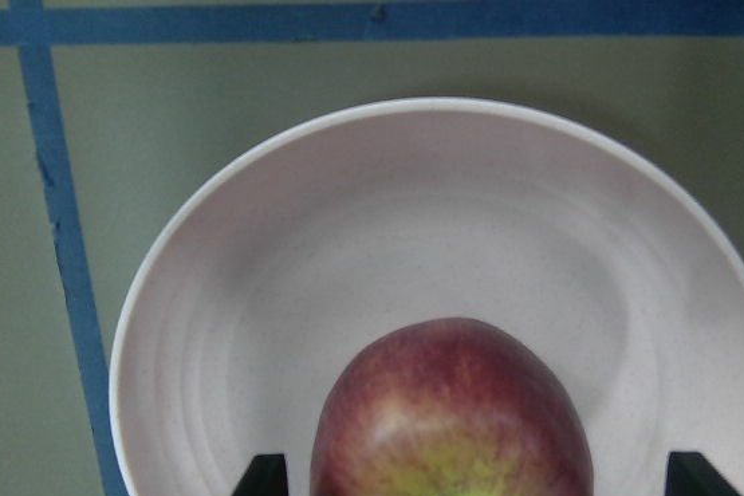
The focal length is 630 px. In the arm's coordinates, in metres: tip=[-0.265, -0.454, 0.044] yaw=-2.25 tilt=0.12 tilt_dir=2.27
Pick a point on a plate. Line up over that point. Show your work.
Plate: at (393, 228)
Spot straight below the gripper: (474, 471)
Gap right in the image ≈ -0.023 m
Gap up in the image ≈ 0.054 m
Image right, in the arm's axes = (cos(yaw), sin(yaw)) = (cos(-2.25), sin(-2.25)) = (-0.628, -0.778)
Image up, in the arm's axes = (-sin(yaw), cos(yaw)) = (0.778, -0.628)
Move = gap right × image right + gap up × image up = -0.023 × (-0.628, -0.778) + 0.054 × (0.778, -0.628) = (0.056, -0.016) m
Target = tip + move = (-0.265, -0.454) + (0.056, -0.016) = (-0.209, -0.470) m
Distance to move = √(0.056² + (-0.016)²) = 0.058 m
Lined up before moving (within 0.02 m)? 0.058 ≥ 0.02, so no
